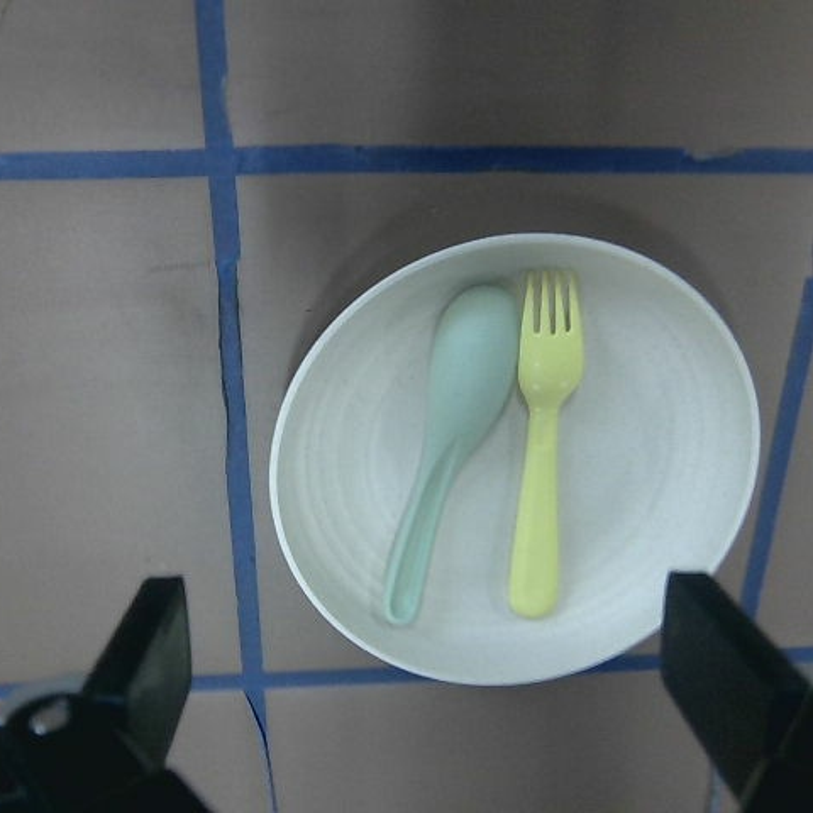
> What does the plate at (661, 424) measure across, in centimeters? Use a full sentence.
The width across the plate at (661, 424) works out to 19.5cm.
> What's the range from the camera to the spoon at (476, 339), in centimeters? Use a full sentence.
Seen from the camera, the spoon at (476, 339) lies at a depth of 30.4cm.
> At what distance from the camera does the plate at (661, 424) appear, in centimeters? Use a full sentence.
From the lens, the plate at (661, 424) is about 34.3cm away.
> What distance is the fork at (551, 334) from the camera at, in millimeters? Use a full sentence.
The camera is separated from the fork at (551, 334) by 304mm.
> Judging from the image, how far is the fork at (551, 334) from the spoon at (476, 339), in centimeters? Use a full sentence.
As the crow flies, the fork at (551, 334) to the spoon at (476, 339) is 2.9cm.
